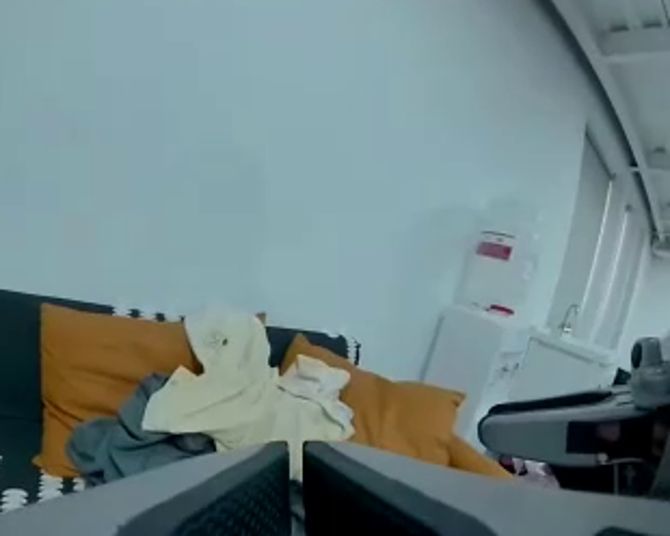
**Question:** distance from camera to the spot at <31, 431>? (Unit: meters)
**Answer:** Depth: 0.474 meters.

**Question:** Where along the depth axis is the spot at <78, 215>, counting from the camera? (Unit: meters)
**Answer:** The camera is 0.624 meters from the spot at <78, 215>.

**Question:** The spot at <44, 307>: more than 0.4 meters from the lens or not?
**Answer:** yes

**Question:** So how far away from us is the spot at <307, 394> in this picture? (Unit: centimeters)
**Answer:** The camera is 68.0 centimeters from the spot at <307, 394>.

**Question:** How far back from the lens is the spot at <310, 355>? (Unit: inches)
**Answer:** Roughly 34.5 inches from the viewpoint.

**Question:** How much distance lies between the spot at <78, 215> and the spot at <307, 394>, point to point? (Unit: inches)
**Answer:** Just about 26.7 inches.

